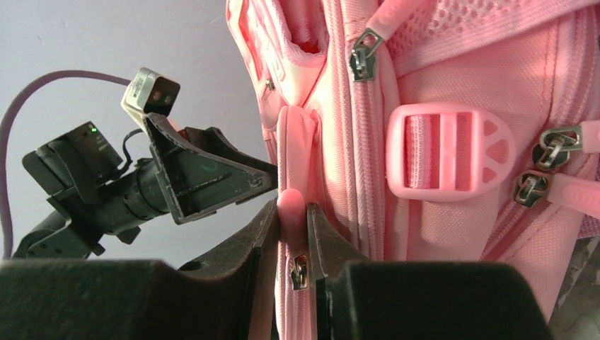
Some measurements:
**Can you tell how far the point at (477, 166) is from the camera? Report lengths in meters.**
0.101 m, roughly.

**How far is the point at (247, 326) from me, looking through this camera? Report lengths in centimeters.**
Close to 6.7 cm.

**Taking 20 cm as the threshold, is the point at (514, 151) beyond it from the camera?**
No

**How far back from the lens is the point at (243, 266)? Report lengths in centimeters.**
That's 7.1 cm.

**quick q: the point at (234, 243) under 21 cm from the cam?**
Yes

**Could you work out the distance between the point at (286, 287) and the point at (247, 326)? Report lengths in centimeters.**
It's about 8.3 cm.

